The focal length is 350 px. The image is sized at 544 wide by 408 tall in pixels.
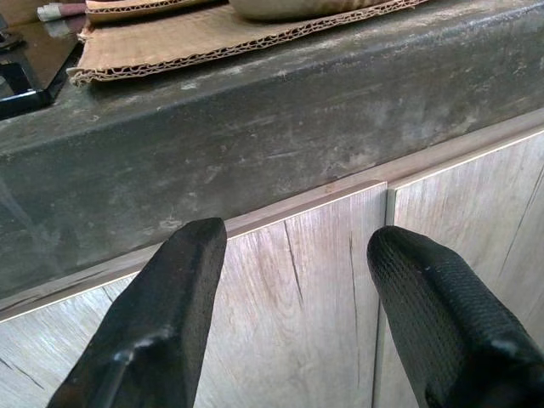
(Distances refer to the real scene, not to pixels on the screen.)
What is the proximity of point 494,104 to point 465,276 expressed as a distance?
0.203 metres

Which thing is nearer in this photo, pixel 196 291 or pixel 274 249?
pixel 196 291

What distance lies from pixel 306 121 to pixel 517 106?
0.156 meters

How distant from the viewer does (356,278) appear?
0.920 feet

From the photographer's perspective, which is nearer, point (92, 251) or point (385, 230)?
point (385, 230)

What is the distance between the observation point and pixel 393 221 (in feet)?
0.814

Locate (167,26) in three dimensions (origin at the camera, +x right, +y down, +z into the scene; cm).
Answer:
(-8.3, -14.3, 27.5)

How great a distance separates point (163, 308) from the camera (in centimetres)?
6.1

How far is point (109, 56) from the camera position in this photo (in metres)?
0.212

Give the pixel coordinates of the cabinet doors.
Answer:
(298, 290)

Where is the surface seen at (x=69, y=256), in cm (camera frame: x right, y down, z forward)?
(-10.6, 2.7, 18.1)

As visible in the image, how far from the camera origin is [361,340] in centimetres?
34.6

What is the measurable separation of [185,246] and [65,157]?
107 mm

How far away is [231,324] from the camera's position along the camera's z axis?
0.856ft

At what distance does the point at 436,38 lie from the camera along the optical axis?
0.180 meters

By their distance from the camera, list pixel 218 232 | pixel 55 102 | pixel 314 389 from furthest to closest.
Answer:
pixel 314 389 → pixel 55 102 → pixel 218 232

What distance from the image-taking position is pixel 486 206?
280 millimetres
